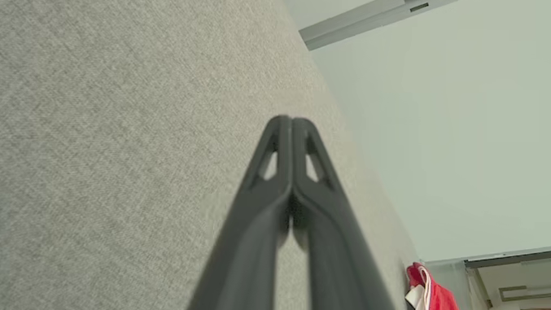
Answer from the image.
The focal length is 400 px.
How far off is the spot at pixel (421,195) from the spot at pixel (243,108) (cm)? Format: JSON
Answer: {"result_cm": 93.5}
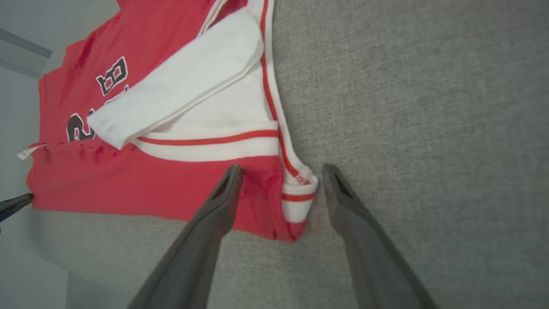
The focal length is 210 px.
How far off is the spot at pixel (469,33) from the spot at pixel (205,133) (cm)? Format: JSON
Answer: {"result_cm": 12.8}
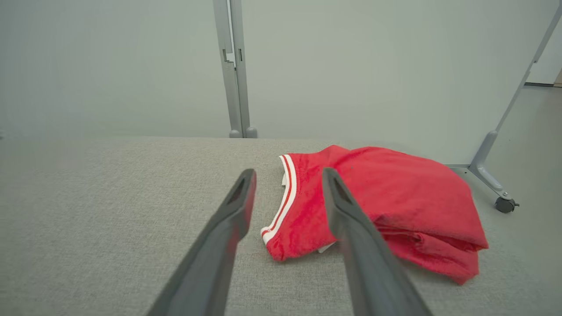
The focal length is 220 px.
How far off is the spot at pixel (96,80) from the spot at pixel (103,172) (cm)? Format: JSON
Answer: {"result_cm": 53.6}
